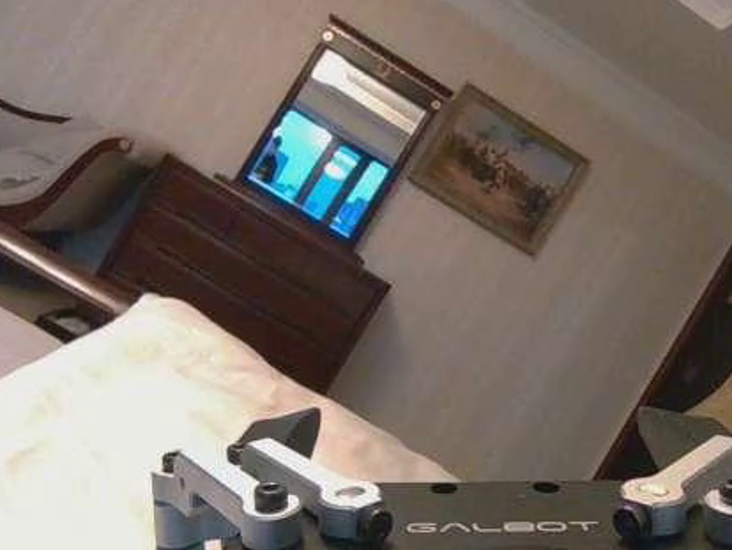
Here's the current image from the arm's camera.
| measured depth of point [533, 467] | 377.7 centimeters |
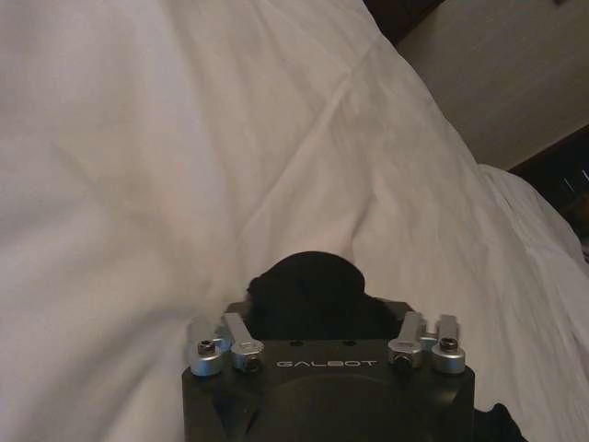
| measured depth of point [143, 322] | 14.3 centimeters |
